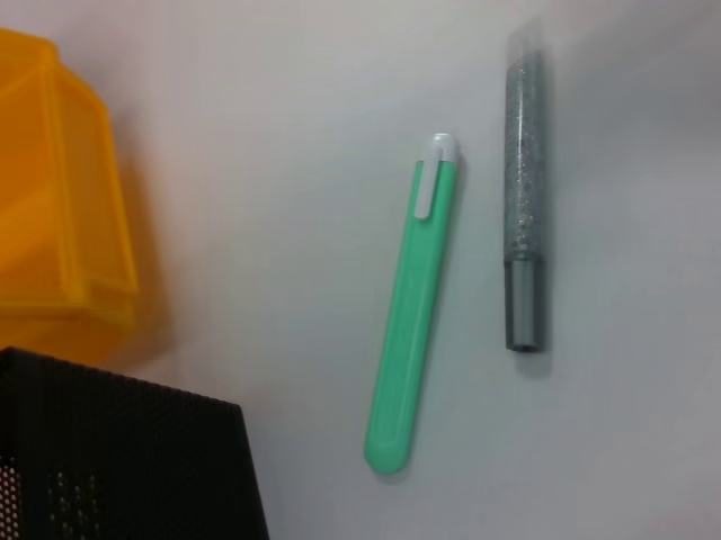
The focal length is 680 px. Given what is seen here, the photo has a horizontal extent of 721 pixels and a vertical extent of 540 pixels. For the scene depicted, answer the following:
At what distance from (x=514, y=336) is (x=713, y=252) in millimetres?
68

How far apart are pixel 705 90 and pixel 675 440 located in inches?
4.75

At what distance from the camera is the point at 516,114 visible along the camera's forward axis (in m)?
0.255

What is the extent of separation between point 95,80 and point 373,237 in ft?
0.682

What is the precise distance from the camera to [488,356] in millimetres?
241

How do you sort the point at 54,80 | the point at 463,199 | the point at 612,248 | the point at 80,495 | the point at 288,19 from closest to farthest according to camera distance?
the point at 80,495 < the point at 612,248 < the point at 463,199 < the point at 54,80 < the point at 288,19

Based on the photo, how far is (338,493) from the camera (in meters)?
0.248

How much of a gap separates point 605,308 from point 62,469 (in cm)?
17.1

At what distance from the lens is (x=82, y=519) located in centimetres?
17.7

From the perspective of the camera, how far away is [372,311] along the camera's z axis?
0.266 metres

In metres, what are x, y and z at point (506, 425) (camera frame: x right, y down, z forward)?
(0.051, 0.051, 0.231)

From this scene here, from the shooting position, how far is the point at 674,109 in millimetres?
242

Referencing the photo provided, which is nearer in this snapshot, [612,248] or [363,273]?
[612,248]

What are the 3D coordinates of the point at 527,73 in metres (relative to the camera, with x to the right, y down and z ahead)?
(0.065, -0.075, 0.259)

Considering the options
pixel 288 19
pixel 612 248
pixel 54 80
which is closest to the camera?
pixel 612 248

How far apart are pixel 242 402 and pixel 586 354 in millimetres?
133

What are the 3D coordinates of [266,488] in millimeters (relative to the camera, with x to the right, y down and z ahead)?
(-33, 82, 260)

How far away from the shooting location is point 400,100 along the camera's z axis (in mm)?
293

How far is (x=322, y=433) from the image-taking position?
0.258 metres

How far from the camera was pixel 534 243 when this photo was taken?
23.5cm

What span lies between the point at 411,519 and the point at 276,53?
0.726 ft

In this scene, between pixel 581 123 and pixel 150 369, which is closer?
pixel 581 123

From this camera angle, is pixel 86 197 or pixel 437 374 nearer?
pixel 437 374
